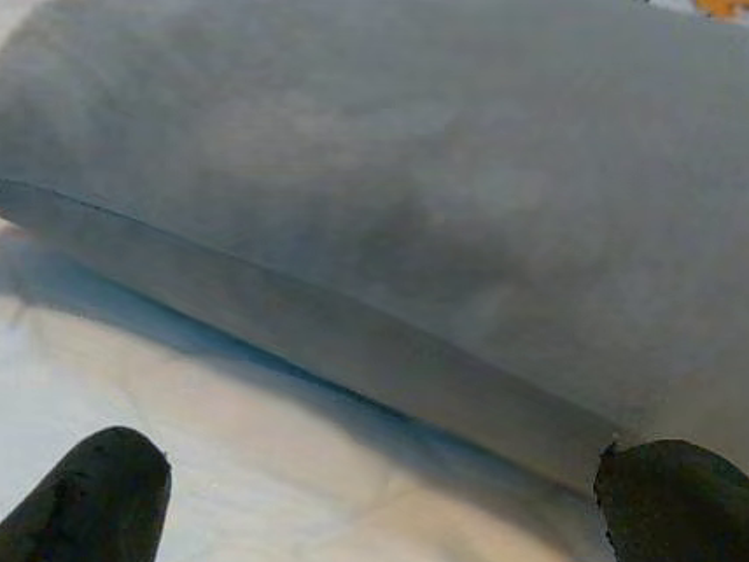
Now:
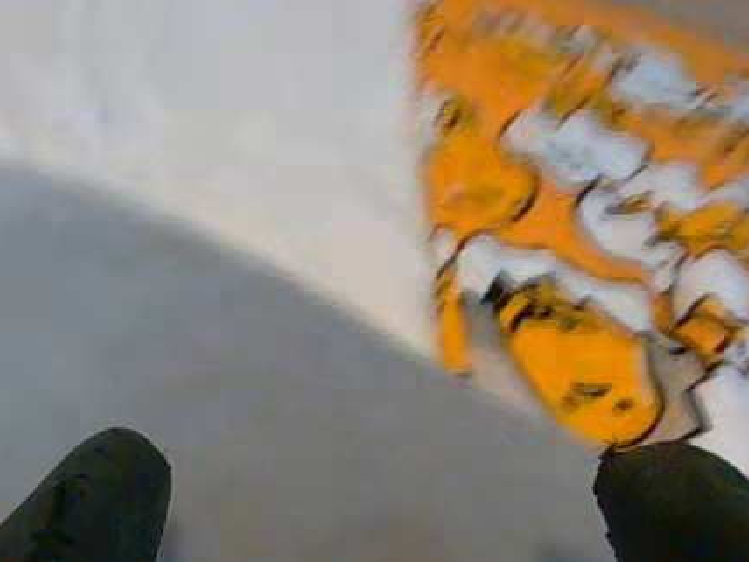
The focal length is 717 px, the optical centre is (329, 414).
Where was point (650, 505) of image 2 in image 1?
on the gripper
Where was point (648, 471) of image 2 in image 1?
on the gripper
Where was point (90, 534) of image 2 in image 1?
on the gripper
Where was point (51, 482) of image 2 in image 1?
on the gripper
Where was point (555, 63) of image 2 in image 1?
out of view
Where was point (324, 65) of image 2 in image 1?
out of view
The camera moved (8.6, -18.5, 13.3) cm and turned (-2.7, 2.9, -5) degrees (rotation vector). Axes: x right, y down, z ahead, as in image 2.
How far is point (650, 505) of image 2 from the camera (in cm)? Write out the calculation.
Same point in image 1: it moves with the camera, so can't triangulate
Depth ≈ 9.0 cm
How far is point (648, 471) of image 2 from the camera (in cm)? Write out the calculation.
Same point in image 1: it moves with the camera, so can't triangulate
Depth ≈ 9.3 cm
